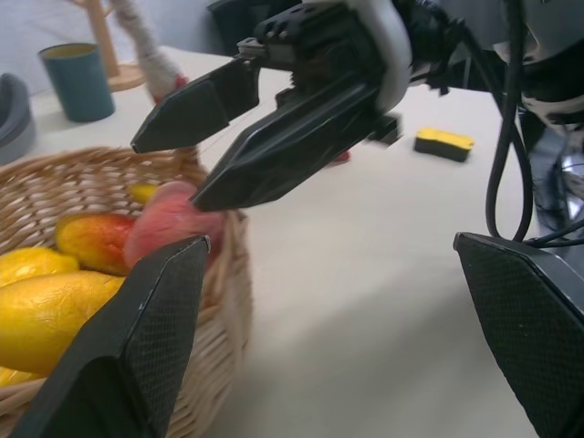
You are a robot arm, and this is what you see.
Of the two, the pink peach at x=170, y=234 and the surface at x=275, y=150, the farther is the pink peach at x=170, y=234.
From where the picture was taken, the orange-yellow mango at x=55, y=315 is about seventeen centimetres away.
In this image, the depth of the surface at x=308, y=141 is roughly twelve centimetres.
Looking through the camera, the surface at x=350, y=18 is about thirteen centimetres away.
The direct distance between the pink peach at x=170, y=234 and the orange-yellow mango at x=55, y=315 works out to seven centimetres.
